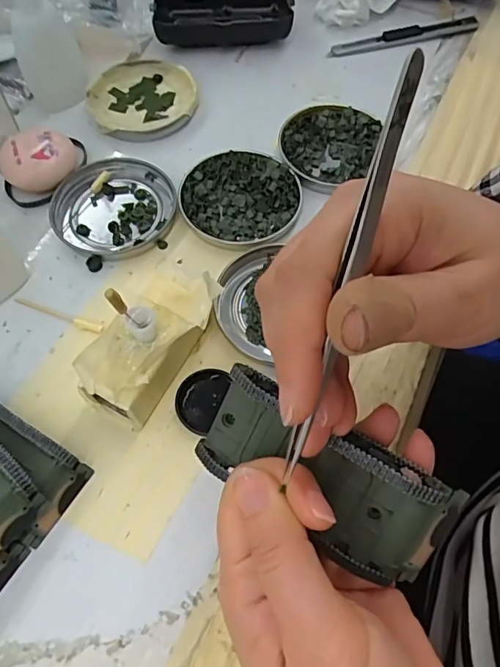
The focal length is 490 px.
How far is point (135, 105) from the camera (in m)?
0.358
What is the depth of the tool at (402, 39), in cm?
40.2
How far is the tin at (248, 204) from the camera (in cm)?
32.1
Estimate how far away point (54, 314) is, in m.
0.283
